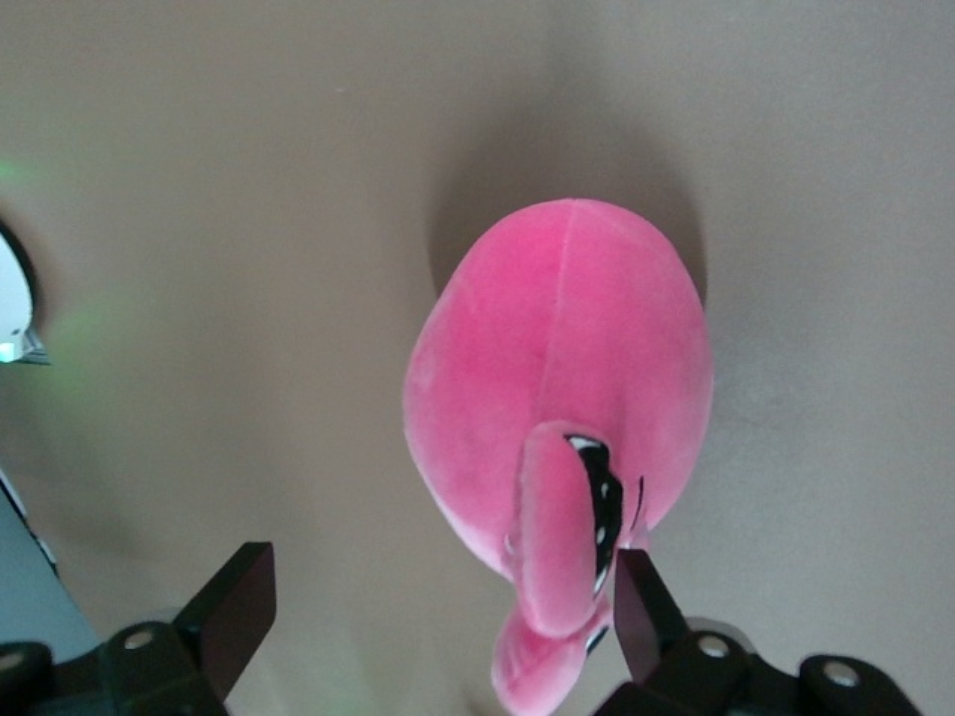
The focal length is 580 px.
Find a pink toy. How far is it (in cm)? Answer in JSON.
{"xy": [560, 388], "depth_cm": 19.6}
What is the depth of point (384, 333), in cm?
38.2
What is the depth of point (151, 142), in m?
0.373
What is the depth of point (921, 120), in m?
0.235
